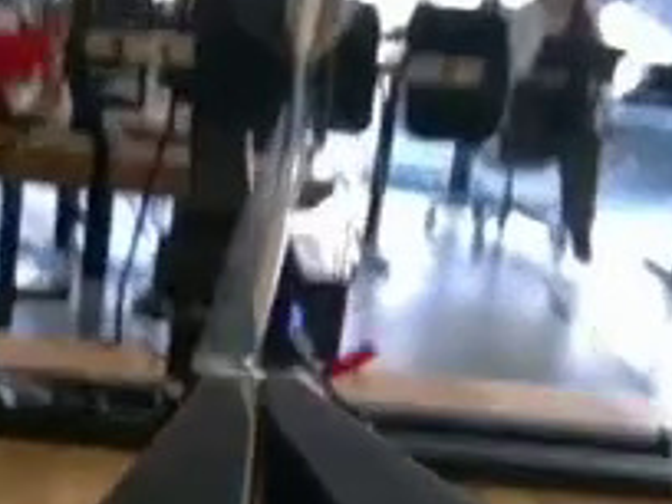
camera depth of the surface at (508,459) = 701 millimeters
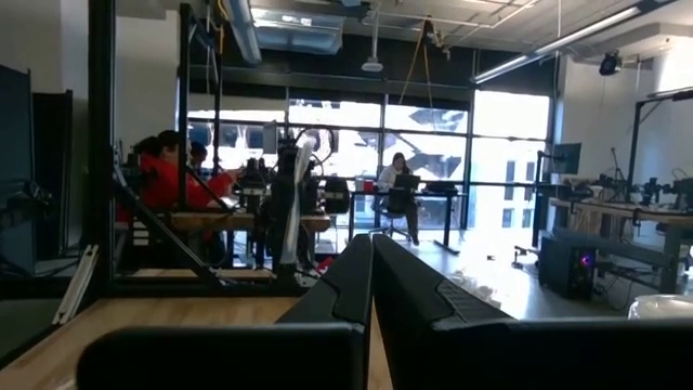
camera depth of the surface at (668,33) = 4076 millimeters
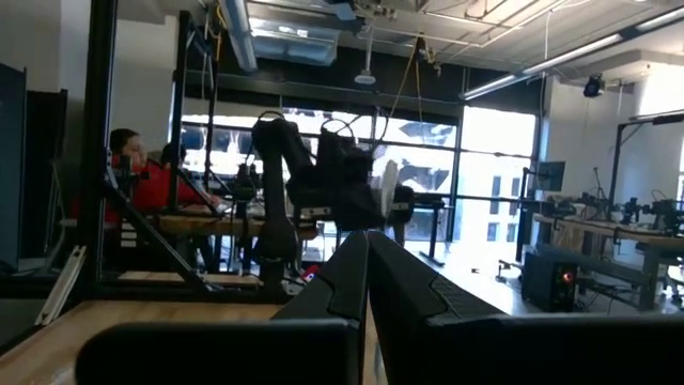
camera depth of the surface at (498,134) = 4876 millimeters
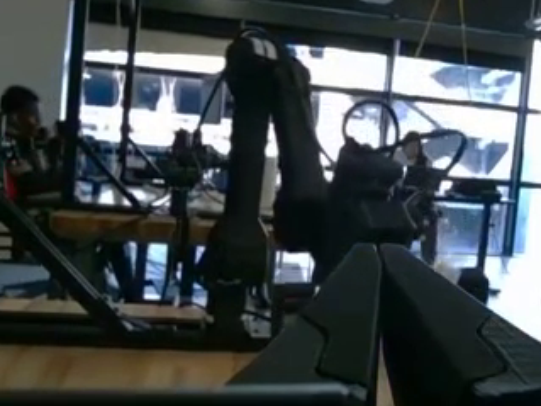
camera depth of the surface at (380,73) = 4504 millimeters
